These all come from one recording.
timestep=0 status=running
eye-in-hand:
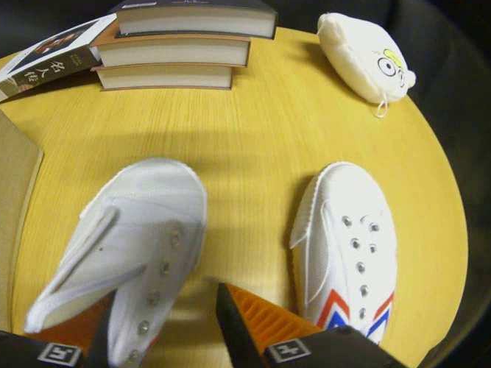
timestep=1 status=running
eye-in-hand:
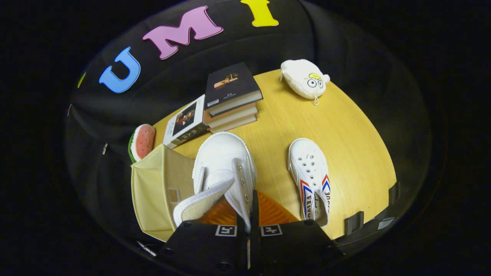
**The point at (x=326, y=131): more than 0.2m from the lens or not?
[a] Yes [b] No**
a

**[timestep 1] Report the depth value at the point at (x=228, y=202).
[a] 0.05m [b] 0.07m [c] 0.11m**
c

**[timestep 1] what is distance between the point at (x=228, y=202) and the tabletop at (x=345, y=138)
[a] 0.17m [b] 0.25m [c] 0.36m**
c

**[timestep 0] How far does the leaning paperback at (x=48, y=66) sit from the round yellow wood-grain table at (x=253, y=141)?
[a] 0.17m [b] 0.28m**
b

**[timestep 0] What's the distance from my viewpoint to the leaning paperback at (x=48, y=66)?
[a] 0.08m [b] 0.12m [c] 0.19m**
c

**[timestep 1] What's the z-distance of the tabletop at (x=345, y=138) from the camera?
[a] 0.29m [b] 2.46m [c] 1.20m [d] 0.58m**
a

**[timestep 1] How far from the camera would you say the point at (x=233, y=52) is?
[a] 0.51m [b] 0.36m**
a

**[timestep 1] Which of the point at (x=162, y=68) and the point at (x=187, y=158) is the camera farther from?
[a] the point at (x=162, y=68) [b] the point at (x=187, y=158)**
a

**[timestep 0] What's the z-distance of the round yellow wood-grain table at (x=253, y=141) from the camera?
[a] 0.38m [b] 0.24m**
b

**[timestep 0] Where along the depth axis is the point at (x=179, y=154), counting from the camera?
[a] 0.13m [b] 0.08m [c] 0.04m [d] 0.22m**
d

